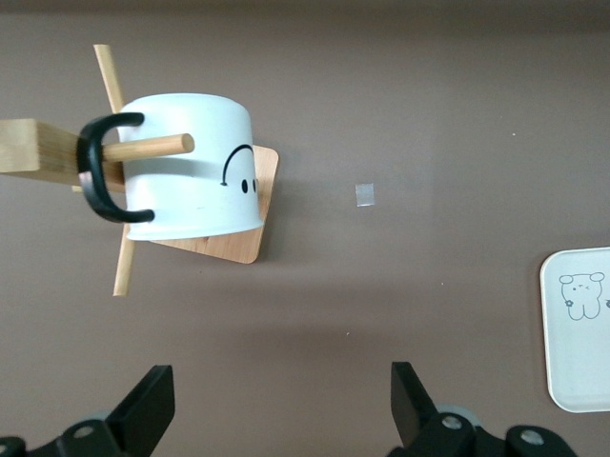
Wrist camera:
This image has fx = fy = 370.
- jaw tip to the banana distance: not in this picture
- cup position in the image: (191, 167)
